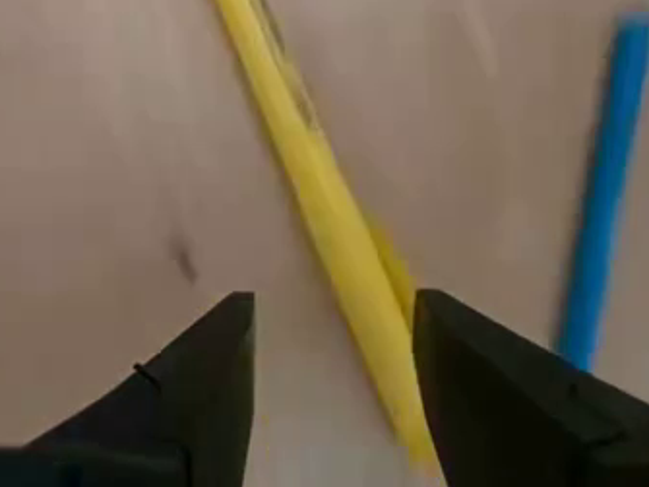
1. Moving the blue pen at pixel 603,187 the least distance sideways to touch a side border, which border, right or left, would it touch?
Right
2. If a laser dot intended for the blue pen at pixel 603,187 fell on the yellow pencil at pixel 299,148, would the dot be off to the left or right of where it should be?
Left
